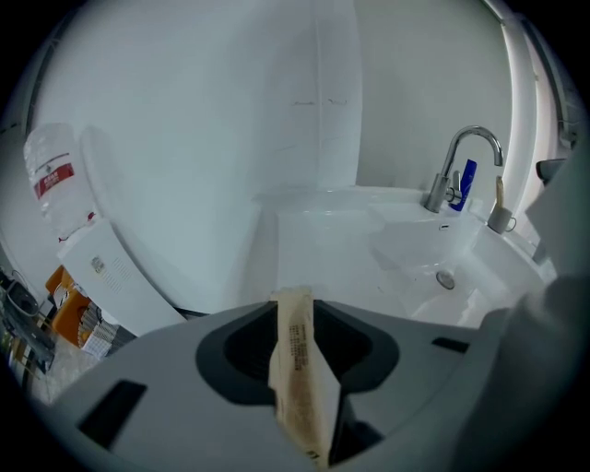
Between the spot at (345, 132) and the spot at (253, 190), the one that comes first in depth is the spot at (345, 132).
Relative to the camera, the spot at (424, 199) sits at a depth of 32.8cm.
The spot at (190, 212) appears at a camera distance of 37.0cm.
The straight-line distance between the spot at (185, 145) and the spot at (263, 128) is 20.9cm.
The depth of the spot at (334, 112) is 24.3cm.
The Euclidean distance from the spot at (253, 190) to the spot at (334, 112) measures 26.9cm.
